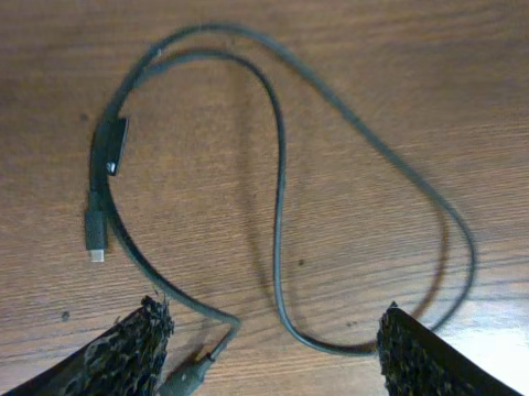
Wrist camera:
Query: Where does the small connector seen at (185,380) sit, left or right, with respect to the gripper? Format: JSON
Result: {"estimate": "left"}
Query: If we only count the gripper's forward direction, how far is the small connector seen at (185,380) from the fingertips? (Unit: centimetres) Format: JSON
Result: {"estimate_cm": 6.8}
